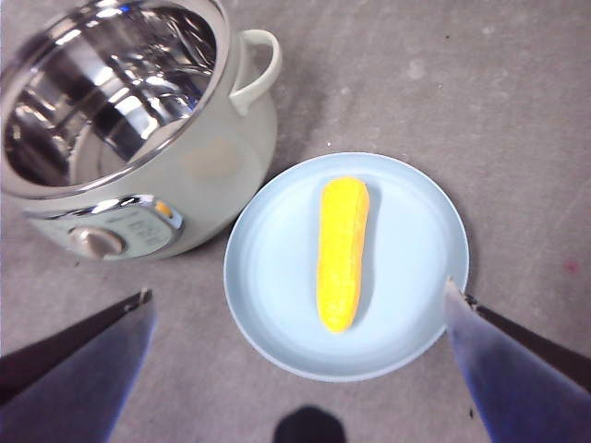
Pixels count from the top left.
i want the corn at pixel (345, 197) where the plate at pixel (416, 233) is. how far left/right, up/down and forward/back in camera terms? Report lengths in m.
right: 0.060m / down: 0.029m / forward: 0.008m

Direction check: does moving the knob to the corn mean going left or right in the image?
right

